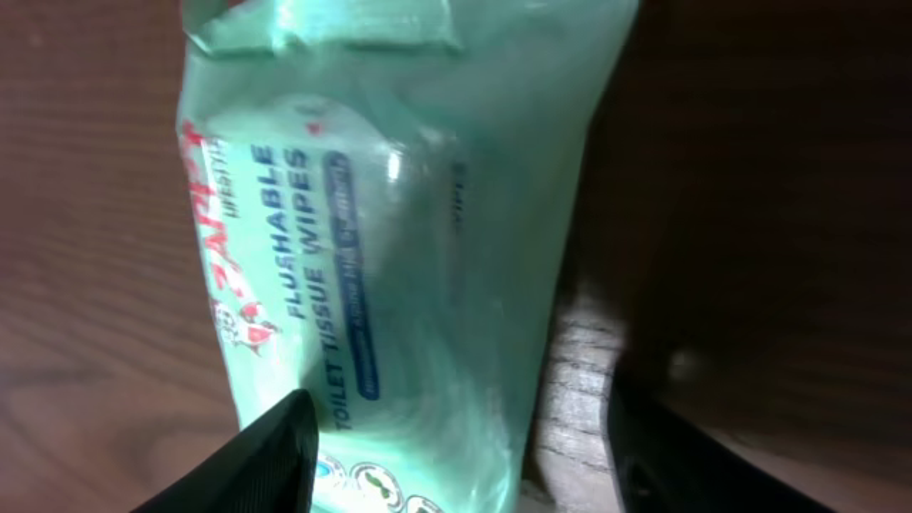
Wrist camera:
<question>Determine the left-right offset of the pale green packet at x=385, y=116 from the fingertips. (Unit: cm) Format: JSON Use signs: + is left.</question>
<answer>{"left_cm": 0.9}</answer>
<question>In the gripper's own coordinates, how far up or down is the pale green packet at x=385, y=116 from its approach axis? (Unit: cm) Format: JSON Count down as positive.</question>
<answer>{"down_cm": -6.2}</answer>
